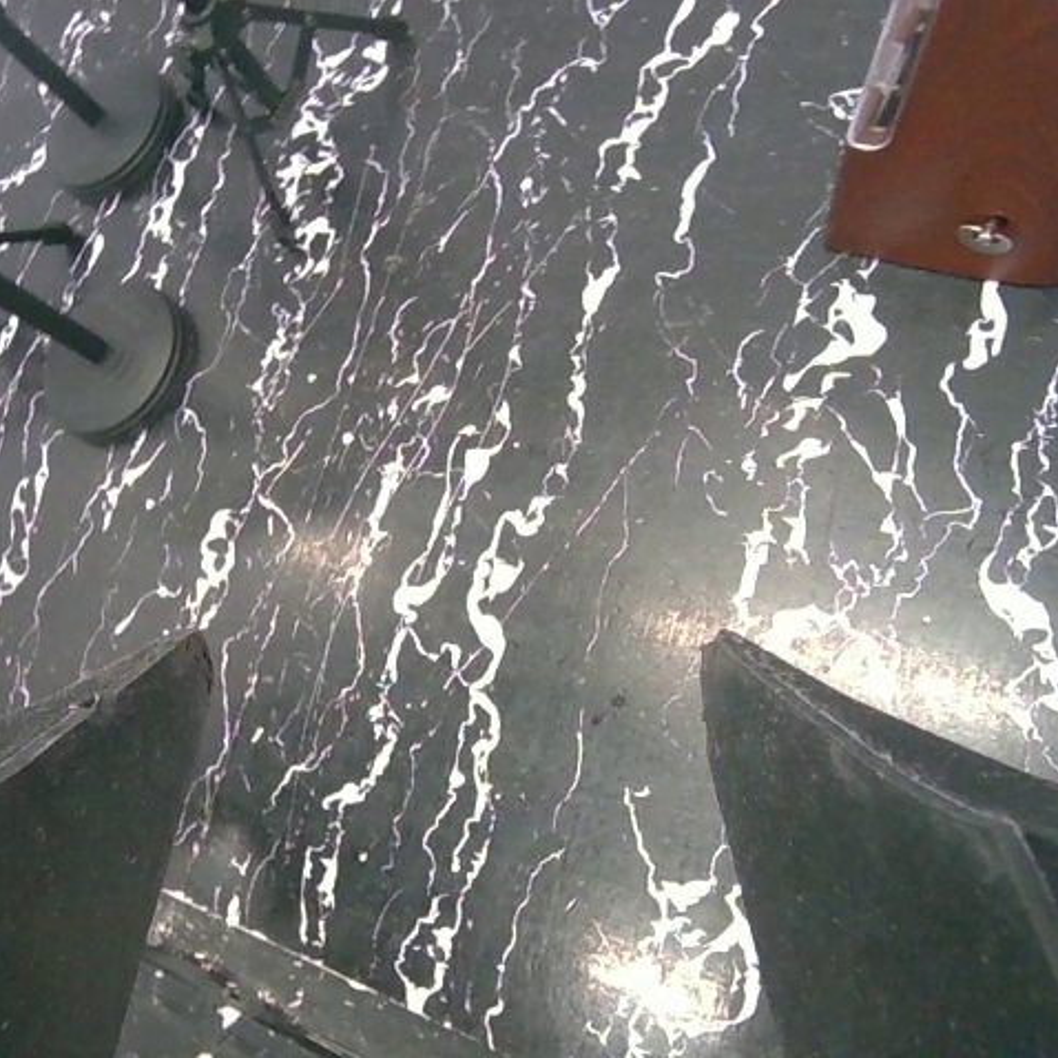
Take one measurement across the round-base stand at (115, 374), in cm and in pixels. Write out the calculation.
Actual size: about 10.4 cm
Edges: (82, 436), (159, 292)
Size in pixels = sqrt((159 - 82)^2 + (436 - 292)^2) = 163 px
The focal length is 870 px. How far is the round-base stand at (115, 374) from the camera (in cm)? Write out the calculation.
Distance = focal length * actual size / size in pixels = 870 * 10.4 / 163 = 55.5 cm
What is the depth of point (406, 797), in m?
0.41
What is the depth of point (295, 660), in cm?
45.6
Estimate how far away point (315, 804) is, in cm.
43.0
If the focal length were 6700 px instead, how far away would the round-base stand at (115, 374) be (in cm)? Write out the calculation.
Distance = focal length * actual size / size in pixels = 6700 * 10.4 / 163 = 427.5 cm
